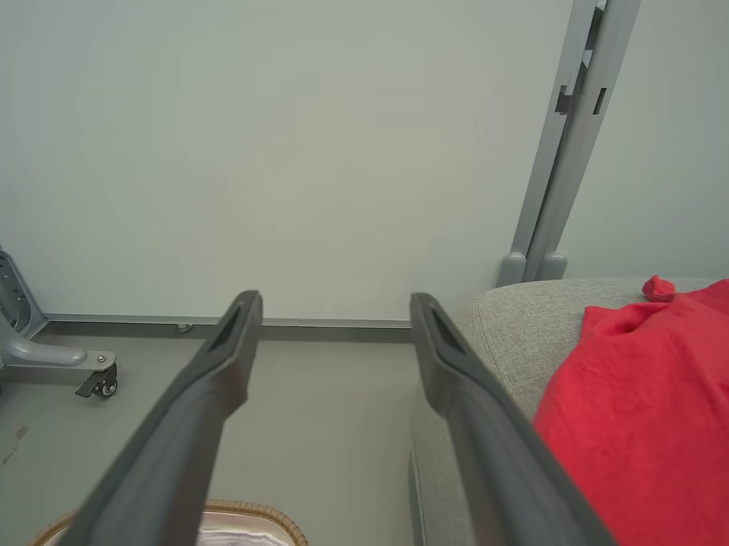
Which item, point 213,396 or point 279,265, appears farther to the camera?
point 279,265

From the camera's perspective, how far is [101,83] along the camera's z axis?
0.487 meters

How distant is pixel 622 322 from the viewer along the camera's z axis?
0.896 feet

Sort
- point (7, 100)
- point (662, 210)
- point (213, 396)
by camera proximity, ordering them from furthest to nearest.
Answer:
point (662, 210)
point (7, 100)
point (213, 396)

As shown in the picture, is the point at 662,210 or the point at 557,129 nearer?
the point at 557,129

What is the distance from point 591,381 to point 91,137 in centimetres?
68.8

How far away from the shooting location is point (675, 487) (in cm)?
17.4

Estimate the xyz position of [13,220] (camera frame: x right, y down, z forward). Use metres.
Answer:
(-0.635, -0.096, 0.590)

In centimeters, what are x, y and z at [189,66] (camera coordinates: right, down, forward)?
(-24.2, -28.8, 48.6)

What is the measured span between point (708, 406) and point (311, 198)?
51.3 cm

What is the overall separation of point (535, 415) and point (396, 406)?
17.49 inches

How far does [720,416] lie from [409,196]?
0.466m

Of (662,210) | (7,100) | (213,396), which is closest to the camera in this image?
(213,396)

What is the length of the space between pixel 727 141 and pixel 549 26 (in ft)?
1.078

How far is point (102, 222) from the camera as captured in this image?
0.603 metres

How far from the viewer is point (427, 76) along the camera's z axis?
516 millimetres

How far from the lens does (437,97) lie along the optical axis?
0.530 metres

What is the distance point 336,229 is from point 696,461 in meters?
0.519

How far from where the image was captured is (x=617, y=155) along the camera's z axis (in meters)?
0.584

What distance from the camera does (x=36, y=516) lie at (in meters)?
0.463

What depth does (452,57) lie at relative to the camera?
0.505m

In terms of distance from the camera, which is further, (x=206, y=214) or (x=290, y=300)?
(x=290, y=300)

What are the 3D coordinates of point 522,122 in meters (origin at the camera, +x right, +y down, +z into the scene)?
(0.225, -0.216, 0.555)
